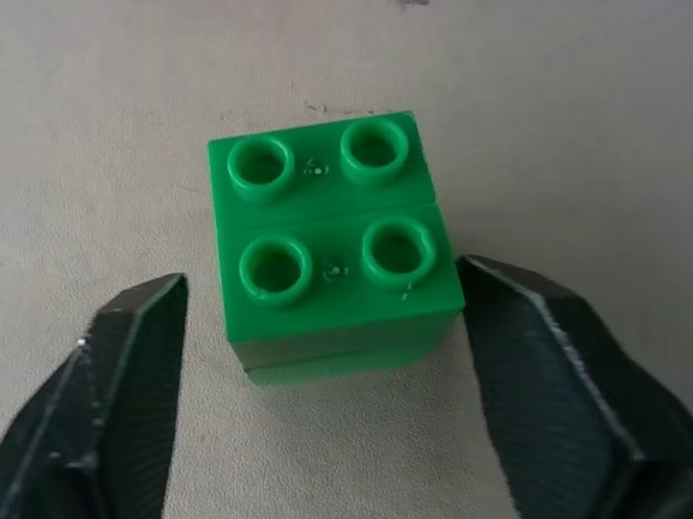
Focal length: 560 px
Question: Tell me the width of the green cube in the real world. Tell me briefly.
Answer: About 1.3 in.

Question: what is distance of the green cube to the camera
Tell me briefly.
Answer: Its depth is about 3.2 in.

